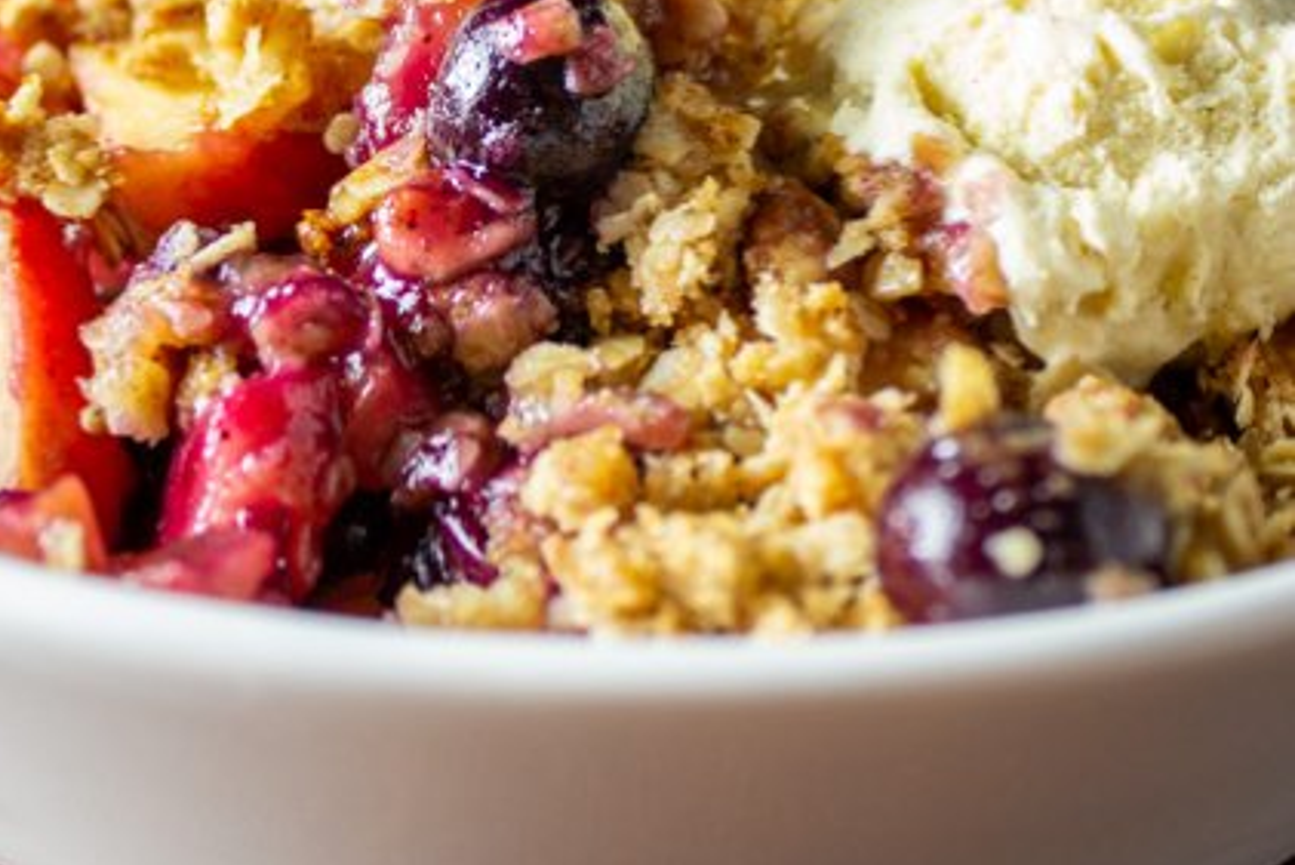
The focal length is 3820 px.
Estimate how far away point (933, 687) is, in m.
0.196
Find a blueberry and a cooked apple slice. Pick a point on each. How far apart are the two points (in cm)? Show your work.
Blueberry: pixel (1007, 527), depth: about 20.7 cm
Cooked apple slice: pixel (7, 361), depth: about 24.9 cm
Difference across the image: about 5.9 cm
Depth difference = 24.9 - 20.7 = 4.2 cm
Distance = sqrt(difference across the image^2 + depth difference^2) = sqrt(5.9^2 + 4.2^2) = 7.2 cm
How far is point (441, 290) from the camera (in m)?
0.238
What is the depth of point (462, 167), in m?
0.240
